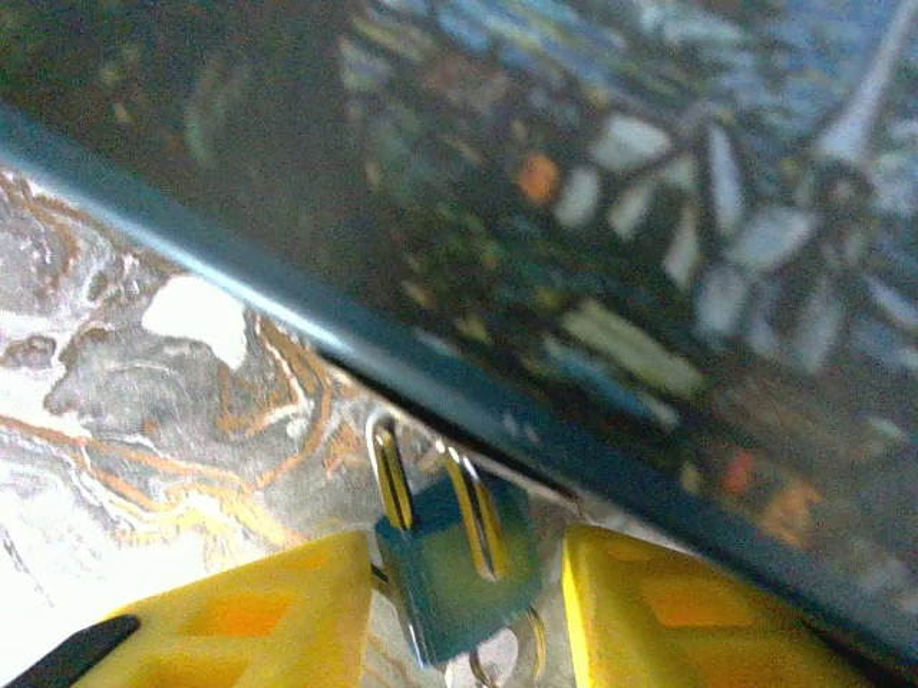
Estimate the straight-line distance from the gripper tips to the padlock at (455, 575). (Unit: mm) about 7 mm
